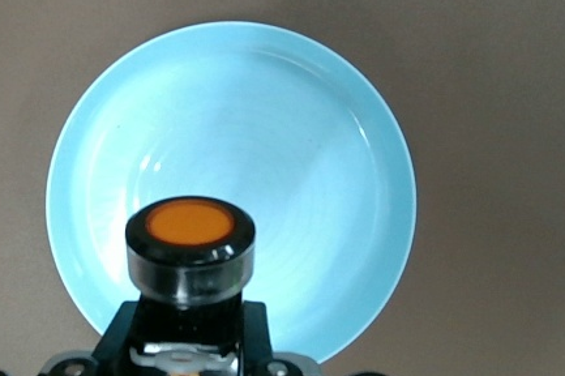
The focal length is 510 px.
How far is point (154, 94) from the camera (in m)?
0.258
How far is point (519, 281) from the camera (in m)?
0.278
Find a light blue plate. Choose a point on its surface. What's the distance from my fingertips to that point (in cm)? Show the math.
Where the fingertips would meet: pixel (190, 348), depth ≈ 16.4 cm
Light blue plate: pixel (248, 115), depth ≈ 26.3 cm
Ahead = object depth - fingertip depth = 26.3 - 16.4 = 9.9 cm
Right of the fingertips ≈ 2.4 cm
Down from the fingertips ≈ -8.4 cm
Total distance = sqrt(ahead^2 + right^2 + down^2) = sqrt(9.9^2 + 2.4^2 + (-8.4)^2) = 13.2 cm
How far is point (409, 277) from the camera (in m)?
0.276
